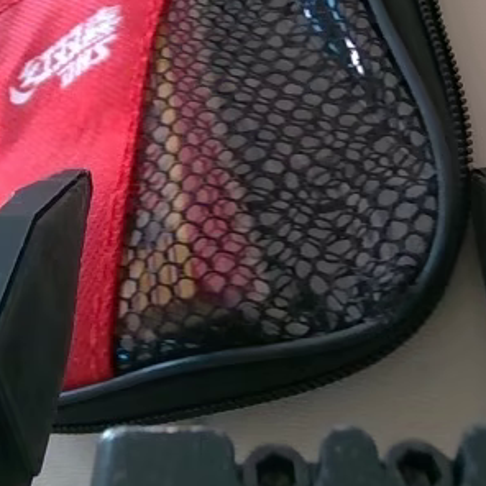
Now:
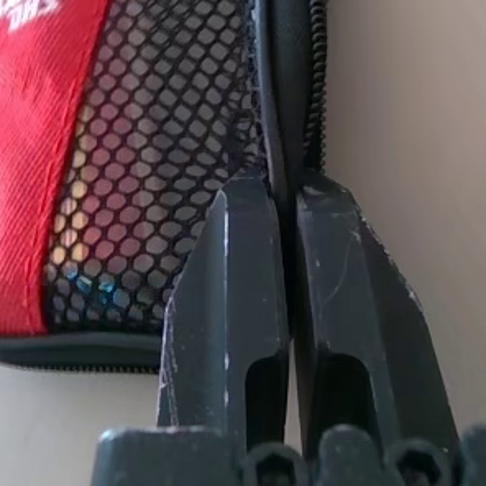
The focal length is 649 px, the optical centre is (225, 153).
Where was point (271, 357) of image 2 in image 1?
on the gripper
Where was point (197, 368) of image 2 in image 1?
on the gripper
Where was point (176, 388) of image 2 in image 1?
on the gripper
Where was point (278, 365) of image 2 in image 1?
on the gripper
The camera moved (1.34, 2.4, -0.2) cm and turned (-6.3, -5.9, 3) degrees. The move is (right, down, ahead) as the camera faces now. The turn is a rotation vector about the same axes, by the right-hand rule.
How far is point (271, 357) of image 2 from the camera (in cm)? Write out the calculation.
In image 1: it moves with the camera, so can't triangulate
Depth by eye ≈ 7.8 cm
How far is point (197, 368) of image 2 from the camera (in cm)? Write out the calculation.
In image 1: it moves with the camera, so can't triangulate
Depth by eye ≈ 7.8 cm
